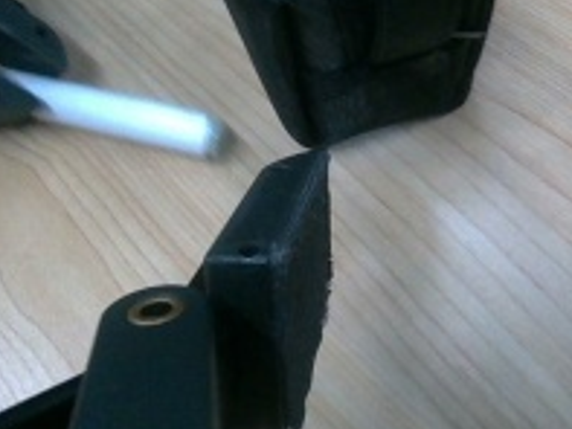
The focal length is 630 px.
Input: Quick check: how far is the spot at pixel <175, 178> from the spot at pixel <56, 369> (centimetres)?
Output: 5.8 centimeters.
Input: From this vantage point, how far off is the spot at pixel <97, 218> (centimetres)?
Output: 18.6 centimeters.
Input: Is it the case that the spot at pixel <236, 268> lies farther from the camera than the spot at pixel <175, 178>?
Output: No.
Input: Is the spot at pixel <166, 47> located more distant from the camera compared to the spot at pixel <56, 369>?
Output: Yes.
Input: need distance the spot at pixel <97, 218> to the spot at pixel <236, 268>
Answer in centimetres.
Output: 12.1 centimeters.
